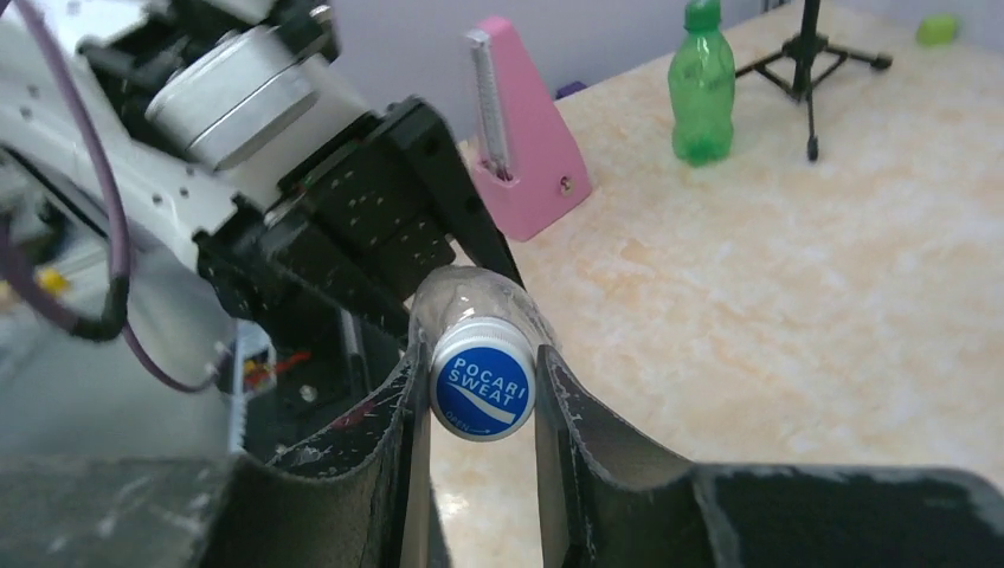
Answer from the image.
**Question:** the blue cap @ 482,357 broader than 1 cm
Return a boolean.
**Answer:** true

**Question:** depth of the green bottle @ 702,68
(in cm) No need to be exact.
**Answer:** roughly 47 cm

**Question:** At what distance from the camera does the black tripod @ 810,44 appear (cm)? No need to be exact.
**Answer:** roughly 52 cm

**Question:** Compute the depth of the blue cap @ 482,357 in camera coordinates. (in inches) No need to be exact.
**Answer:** roughly 5 in

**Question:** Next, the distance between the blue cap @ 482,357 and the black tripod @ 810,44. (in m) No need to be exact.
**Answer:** roughly 0.57 m

